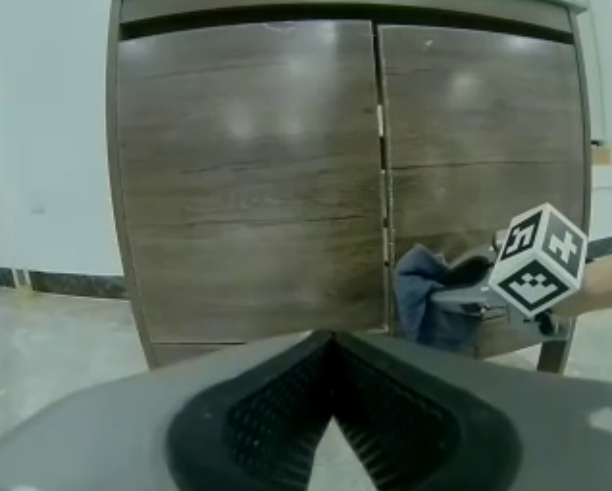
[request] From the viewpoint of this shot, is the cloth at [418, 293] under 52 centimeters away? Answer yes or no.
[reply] yes
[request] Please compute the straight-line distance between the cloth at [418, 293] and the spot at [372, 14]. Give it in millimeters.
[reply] About 382 millimeters.
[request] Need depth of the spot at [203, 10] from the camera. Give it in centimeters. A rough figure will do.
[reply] It's roughly 30 centimeters from the lens.
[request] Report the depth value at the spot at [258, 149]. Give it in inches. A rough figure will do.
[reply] That's 14 inches.
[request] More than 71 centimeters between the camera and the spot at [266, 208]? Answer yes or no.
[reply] no
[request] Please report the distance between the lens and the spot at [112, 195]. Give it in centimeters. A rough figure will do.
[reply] Estimated at 36 centimeters.
